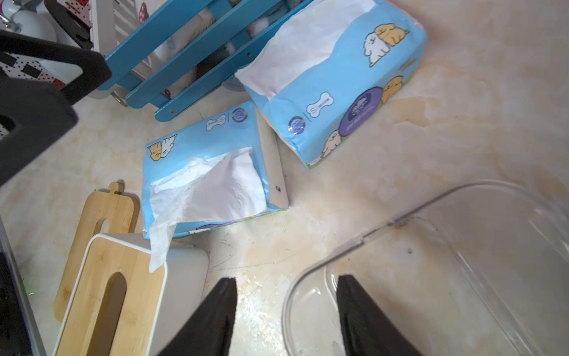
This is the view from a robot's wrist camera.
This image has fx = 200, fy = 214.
**Question:** What's the distance to the spot at pixel [144, 116] from the camera position, in cm? A rough figure will do. Spell it out.
**Answer:** thirty-three centimetres

**Question:** please estimate depth for the spot at pixel [307, 237]
Report lengths in cm. A rough figure will do. Spell it out.
**Answer:** twenty-one centimetres

**Question:** Let me know the depth of the spot at pixel [330, 336]. Report lengths in cm. A rough figure will do. Spell it out.
**Answer:** eighteen centimetres

**Question:** which is nearer, the spot at pixel [153, 21] or the spot at pixel [148, 119]
**Answer:** the spot at pixel [153, 21]

**Question:** Depth to the spot at pixel [385, 52], please. Report lengths in cm. A rough figure will do. Spell it out.
**Answer:** sixteen centimetres

**Question:** Estimate depth: the spot at pixel [519, 229]. Report lengths in cm. A rough figure will do. Spell it out.
**Answer:** sixteen centimetres

**Question:** So how far is the spot at pixel [148, 119] from the spot at pixel [330, 336], in cm? A rough figure will do. Spell it out.
**Answer:** thirty-seven centimetres

